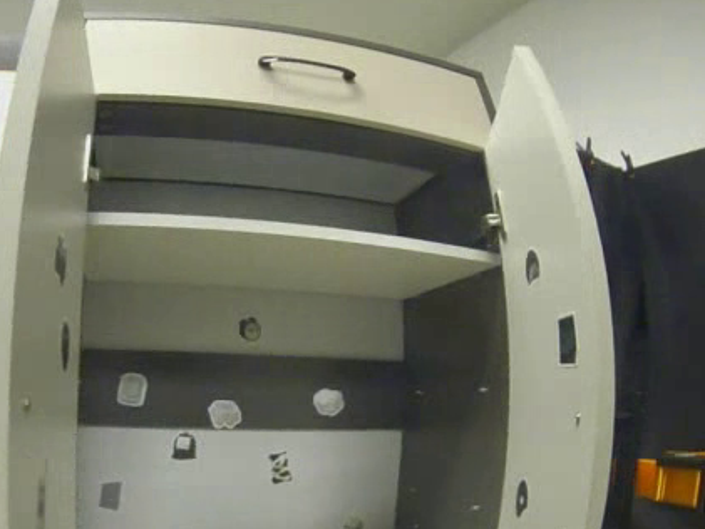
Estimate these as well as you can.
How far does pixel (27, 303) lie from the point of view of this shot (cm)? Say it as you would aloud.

twenty-one centimetres

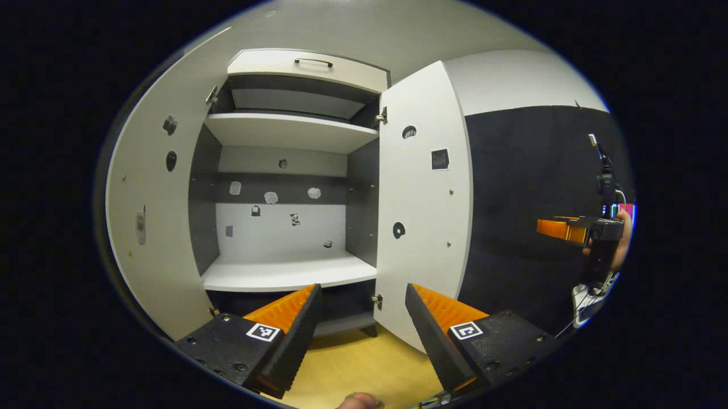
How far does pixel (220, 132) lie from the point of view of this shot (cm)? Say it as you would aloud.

thirty-five centimetres

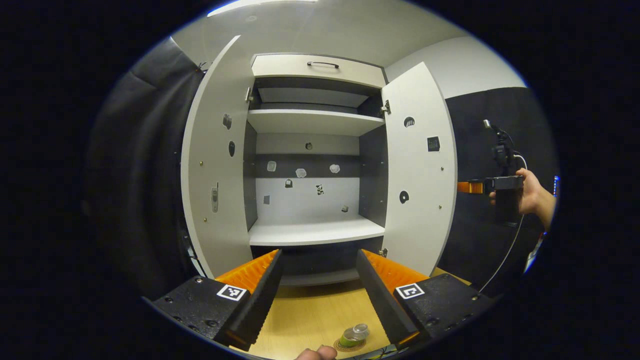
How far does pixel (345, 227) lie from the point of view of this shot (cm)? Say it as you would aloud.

fifty-seven centimetres

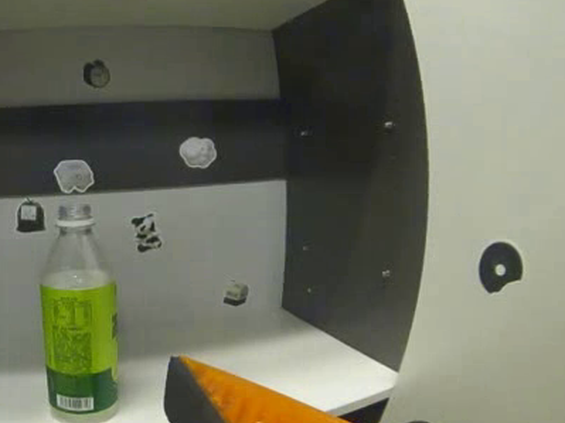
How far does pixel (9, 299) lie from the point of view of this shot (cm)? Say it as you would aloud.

forty-five centimetres

